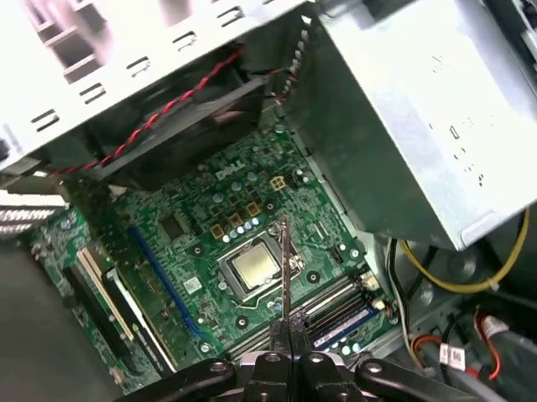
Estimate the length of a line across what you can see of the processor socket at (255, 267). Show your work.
Physical size ≈ 4.7 cm
Endpoints: (242, 244), (268, 290)
Size in pixels = √((268 − 242)² + (290 − 244)²) = 53 px
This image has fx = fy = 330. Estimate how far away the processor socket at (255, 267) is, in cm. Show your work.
Depth = focal length × physical size / size in pixels = 330 × 4.7 / 53 = 29.3 cm
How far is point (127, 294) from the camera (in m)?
0.221
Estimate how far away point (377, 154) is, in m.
0.186
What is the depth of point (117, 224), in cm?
26.2
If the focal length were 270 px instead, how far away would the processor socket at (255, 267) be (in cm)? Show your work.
Depth = focal length × physical size / size in pixels = 270 × 4.7 / 53 = 23.9 cm
